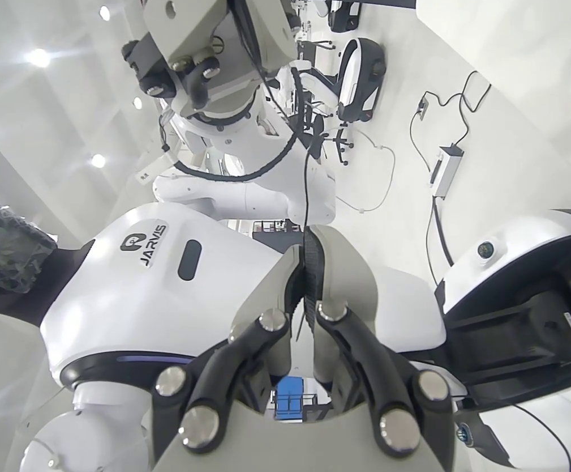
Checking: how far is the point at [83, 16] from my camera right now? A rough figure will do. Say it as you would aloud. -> three hundred forty-one centimetres
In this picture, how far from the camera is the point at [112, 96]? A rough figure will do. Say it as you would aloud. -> three hundred ninety-nine centimetres
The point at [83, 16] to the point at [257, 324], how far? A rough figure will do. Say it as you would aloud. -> five hundred nineteen centimetres
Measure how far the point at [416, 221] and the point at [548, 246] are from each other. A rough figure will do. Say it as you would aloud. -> one hundred nineteen centimetres
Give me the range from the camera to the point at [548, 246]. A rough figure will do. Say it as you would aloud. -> fifty-eight centimetres
